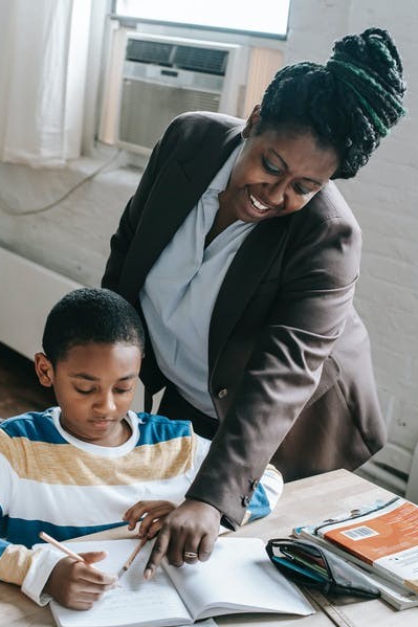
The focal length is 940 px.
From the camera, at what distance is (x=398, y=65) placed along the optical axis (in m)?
1.51

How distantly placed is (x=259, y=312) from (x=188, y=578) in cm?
55

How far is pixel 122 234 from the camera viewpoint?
6.57 ft

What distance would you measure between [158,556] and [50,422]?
32cm

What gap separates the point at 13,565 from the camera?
126 centimetres

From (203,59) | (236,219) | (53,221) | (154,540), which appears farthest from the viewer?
(53,221)

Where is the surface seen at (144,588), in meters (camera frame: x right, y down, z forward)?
(-0.09, 0.38, 1.29)

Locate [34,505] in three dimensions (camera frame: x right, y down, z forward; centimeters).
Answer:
(-27, 29, 144)

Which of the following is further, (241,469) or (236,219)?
(236,219)

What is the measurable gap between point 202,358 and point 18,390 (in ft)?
6.87

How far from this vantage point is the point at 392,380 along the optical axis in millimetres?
2601

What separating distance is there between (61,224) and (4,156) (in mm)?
351

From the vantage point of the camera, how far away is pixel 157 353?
6.27 ft

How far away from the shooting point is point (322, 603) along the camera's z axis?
134 cm

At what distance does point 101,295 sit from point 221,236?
316 millimetres

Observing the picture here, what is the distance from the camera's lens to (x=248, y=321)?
1714 mm

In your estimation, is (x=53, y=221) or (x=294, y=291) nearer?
(x=294, y=291)

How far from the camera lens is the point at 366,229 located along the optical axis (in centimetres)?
261

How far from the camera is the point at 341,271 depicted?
1614 millimetres

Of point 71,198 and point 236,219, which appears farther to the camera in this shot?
point 71,198

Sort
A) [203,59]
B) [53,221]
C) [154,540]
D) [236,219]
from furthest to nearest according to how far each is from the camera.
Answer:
[53,221] → [203,59] → [236,219] → [154,540]

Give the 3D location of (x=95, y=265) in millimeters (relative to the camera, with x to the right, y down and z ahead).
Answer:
(-439, -187, 3643)

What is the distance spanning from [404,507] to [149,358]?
1.98ft
